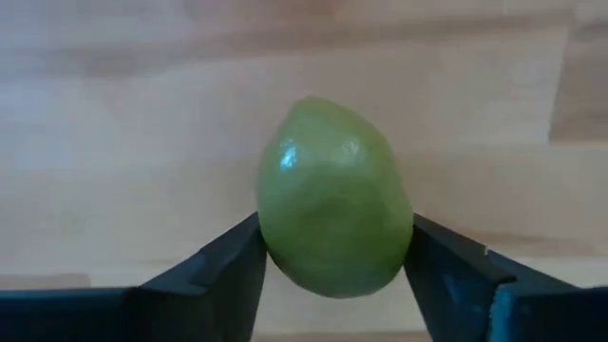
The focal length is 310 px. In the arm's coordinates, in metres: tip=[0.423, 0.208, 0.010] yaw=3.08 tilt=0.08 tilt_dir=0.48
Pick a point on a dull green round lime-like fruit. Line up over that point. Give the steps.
Dull green round lime-like fruit: at (336, 217)
Spot straight below the gripper: (340, 224)
Error right in the image ≈ -0.002 m
Error up in the image ≈ 0.017 m
Image right, in the arm's axes = (cos(yaw), sin(yaw)) = (cos(3.08), sin(3.08)) = (-0.998, 0.062)
Image up, in the arm's axes = (-sin(yaw), cos(yaw)) = (-0.062, -0.998)
Move = error right · image right + error up · image up = -0.002 · (-0.998, 0.062) + 0.017 · (-0.062, -0.998) = (0.001, -0.017) m
Target = tip + move = (0.423, 0.208) + (0.001, -0.017) = (0.424, 0.191) m
Distance to move = √(0.001² + (-0.017)²) = 0.017 m
Lined up to begin with (within 0.02 m)? 0.017 < 0.02, so yes
